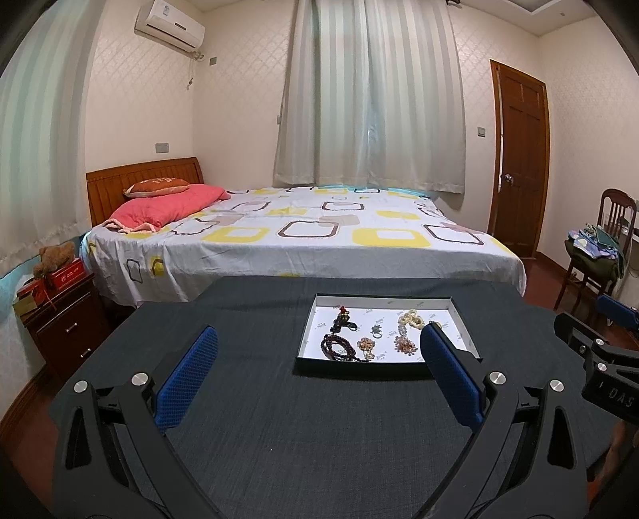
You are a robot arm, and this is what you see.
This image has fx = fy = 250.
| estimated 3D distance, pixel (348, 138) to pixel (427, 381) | 1.89 metres |
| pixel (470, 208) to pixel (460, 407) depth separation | 1.89 metres |
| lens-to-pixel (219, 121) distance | 1.92 metres |
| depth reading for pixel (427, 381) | 0.34 metres |
